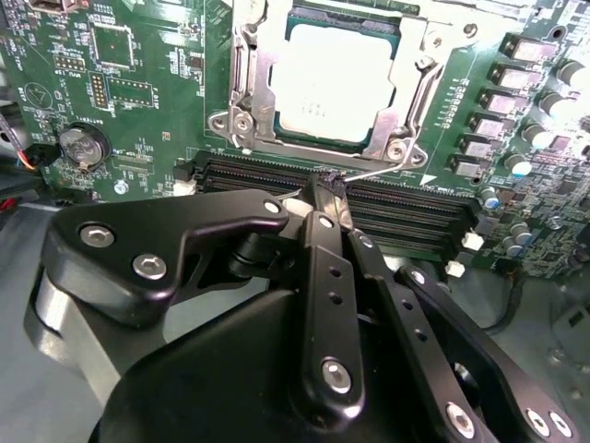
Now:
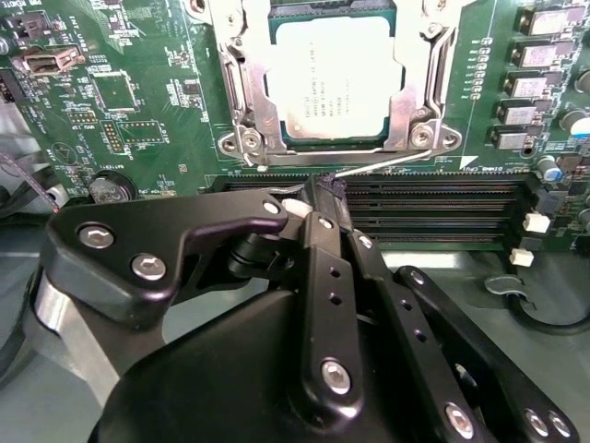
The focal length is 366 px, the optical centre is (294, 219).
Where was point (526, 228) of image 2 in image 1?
[464, 244]
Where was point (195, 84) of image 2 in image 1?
[200, 58]
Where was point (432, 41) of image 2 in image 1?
[423, 71]
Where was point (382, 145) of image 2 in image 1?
[360, 151]
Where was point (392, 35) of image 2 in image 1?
[392, 58]
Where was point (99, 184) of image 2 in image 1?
[72, 135]
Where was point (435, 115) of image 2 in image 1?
[411, 135]
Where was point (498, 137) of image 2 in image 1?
[456, 163]
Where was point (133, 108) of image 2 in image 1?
[128, 66]
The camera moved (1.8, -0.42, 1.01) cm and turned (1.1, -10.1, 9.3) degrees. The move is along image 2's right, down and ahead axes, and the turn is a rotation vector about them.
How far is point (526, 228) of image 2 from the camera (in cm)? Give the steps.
In image 1: (464, 244)
Lens distortion: small
Corrected for the turn = (464, 244) rotated by (-1.1, 10.1, -9.3) degrees = (553, 218)
Shift in x = 553 - 526 = 27 px
Pixels from centre = 553 - 294 = 259 px
Depth = (focal length * move right - pixels from centre * move ahead) / shift = (366 * 1.8 - 259 * 1.01) / 27 = (658.8 - 261.59) / 27 = 397.21 / 27 = 14.7 cm
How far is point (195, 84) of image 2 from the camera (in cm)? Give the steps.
In image 1: (200, 58)
Lens distortion: small
Corrected for the turn = (200, 58) rotated by (-1.1, 10.1, -9.3) degrees = (244, 83)
Shift in x = 244 - 195 = 49 px
Pixels from centre = 244 - 294 = -50 px
Depth = (focal length * move right - pixels from centre * move ahead) / shift = (366 * 1.8 - (-50) * 1.01) / 49 = (658.8 - (-50.5)) / 49 = 709.3 / 49 = 14.5 cm
